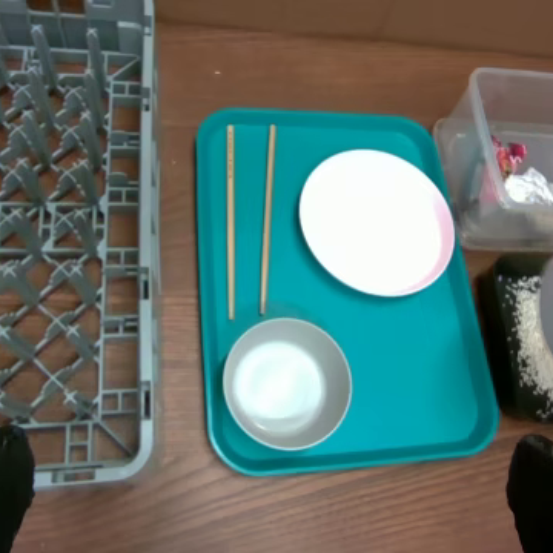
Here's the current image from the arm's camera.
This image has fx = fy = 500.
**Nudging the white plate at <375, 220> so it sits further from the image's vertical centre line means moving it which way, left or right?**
right

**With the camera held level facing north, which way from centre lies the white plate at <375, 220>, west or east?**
east

